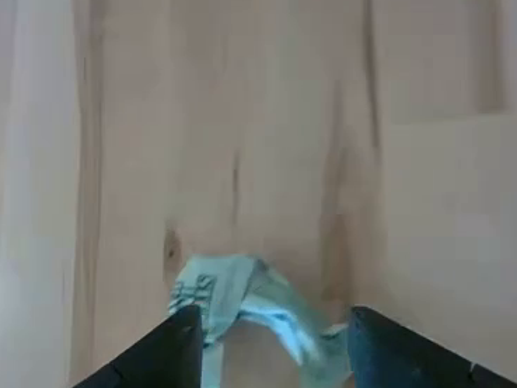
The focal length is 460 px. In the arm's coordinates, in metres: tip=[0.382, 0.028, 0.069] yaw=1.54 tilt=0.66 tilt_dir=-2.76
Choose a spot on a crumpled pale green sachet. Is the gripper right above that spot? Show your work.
Crumpled pale green sachet: pixel (252, 315)
Where the gripper would land: (307, 334)
Gap right in the image ≈ -0.020 m
Gap up in the image ≈ 0.008 m
Image right, in the arm's axes = (cos(yaw), sin(yaw)) = (cos(1.54), sin(1.54)) = (0.031, 1.000)
Image up, in the arm's axes = (-sin(yaw), cos(yaw)) = (-1.000, 0.031)
Move = gap right · image right + gap up · image up = -0.020 · (0.031, 1.000) + 0.008 · (-1.000, 0.031) = (-0.009, -0.020) m
New position = tip + move = (0.382, 0.028) + (-0.009, -0.020) = (0.373, 0.008) m
Distance to move = √((-0.009)² + (-0.020)²) = 0.022 m
Lined up (within 0.02 m)? 0.022 ≥ 0.02, so no
